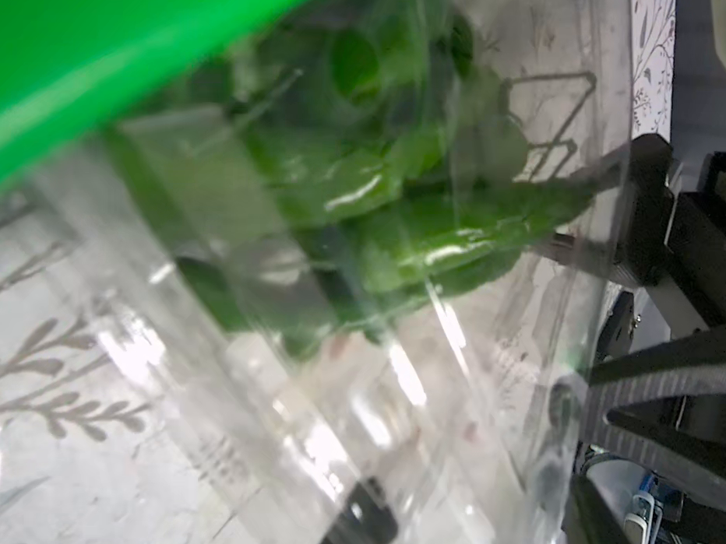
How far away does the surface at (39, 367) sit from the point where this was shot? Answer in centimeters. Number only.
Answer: 13.1
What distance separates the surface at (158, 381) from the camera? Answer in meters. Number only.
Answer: 0.152
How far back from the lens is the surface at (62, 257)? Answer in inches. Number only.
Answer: 5.0
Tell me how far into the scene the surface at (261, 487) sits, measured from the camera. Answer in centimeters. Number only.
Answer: 18.2
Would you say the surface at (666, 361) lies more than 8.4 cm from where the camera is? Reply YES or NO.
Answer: YES.
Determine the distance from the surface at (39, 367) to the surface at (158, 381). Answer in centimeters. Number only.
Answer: 2.7
